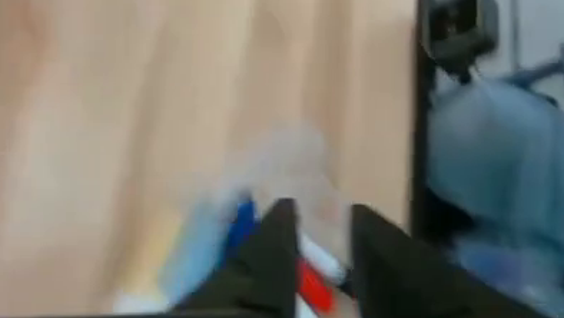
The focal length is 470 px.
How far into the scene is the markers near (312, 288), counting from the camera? ~237 millimetres
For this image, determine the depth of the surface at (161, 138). ~214 millimetres
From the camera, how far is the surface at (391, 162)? ~307 millimetres
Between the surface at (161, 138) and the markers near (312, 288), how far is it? ~106 millimetres
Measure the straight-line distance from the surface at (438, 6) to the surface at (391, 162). ~121 millimetres
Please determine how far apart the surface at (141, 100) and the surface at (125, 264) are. ~72 millimetres
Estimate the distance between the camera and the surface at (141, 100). ~211 millimetres
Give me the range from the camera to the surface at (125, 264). ~198 millimetres
